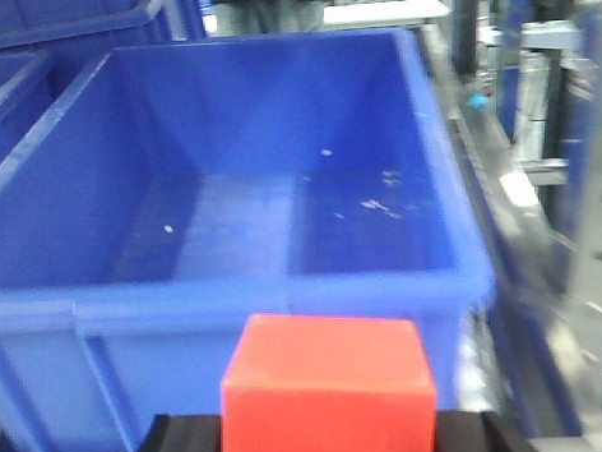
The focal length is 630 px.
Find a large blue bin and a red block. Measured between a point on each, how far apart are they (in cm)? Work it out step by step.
Large blue bin: pixel (209, 184), depth ≈ 78.8 cm
Red block: pixel (330, 399), depth ≈ 9.8 cm
Difference in the image plane ≈ 20.2 cm
Depth difference = 78.8 - 9.8 = 69.0 cm
Total distance = √(difference in the image plane² + depth difference²) = √(20.2² + 69.0²) = 71.9 cm
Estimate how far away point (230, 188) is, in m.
0.776
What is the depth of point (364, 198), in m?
0.739
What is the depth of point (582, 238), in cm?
51.6
